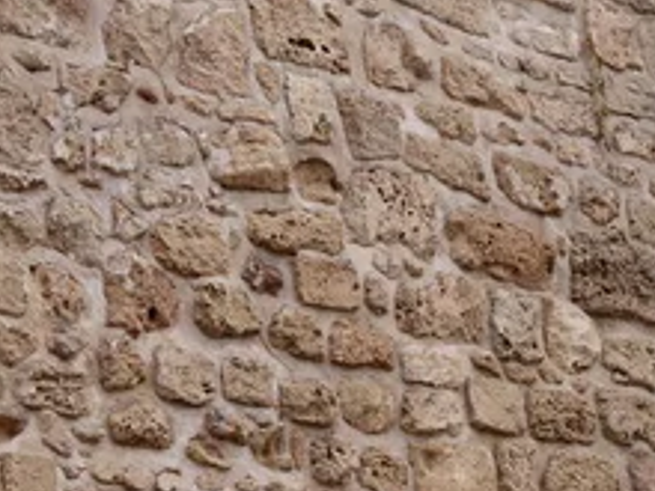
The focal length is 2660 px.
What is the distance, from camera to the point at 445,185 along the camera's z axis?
6.23m

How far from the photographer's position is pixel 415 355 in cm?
603

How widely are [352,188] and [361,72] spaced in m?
0.30

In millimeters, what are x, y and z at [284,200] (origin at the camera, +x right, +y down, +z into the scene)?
(-95, -99, 5904)

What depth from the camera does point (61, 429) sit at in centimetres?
539

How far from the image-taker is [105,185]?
5619 mm

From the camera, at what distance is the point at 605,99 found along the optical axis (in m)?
6.70

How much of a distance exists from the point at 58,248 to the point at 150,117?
42 cm

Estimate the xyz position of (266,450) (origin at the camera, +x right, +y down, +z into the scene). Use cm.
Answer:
(-13, 44, 569)

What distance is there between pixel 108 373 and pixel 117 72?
675 mm

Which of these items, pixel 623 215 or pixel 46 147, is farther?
pixel 623 215

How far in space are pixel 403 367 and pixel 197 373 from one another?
57 centimetres

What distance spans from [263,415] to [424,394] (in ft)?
1.53

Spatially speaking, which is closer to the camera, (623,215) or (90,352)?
(90,352)

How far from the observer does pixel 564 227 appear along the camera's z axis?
6.47 m

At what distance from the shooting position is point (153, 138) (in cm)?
573

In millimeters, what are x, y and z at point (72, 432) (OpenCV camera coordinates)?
(-509, 375, 5401)

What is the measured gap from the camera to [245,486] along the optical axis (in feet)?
18.5

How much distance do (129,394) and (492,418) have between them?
1.00m

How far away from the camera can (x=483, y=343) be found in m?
6.18
